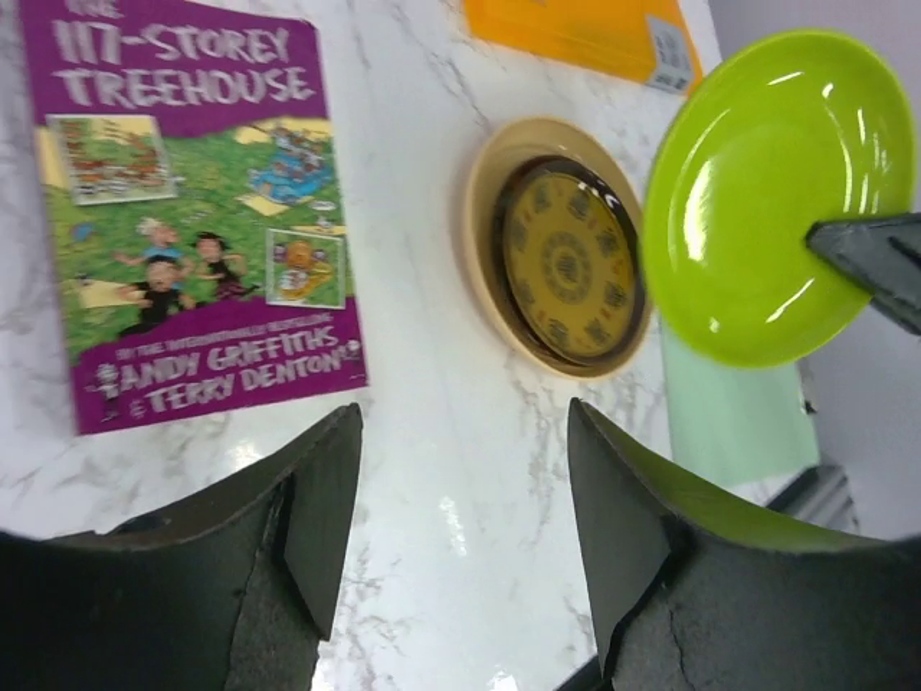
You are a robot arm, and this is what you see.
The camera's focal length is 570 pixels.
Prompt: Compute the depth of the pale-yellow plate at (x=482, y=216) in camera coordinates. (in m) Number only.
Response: 0.373

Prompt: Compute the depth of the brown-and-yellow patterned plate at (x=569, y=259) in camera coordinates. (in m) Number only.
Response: 0.423

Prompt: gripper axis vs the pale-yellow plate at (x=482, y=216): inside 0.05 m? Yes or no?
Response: no

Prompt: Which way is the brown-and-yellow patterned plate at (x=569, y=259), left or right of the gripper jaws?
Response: right

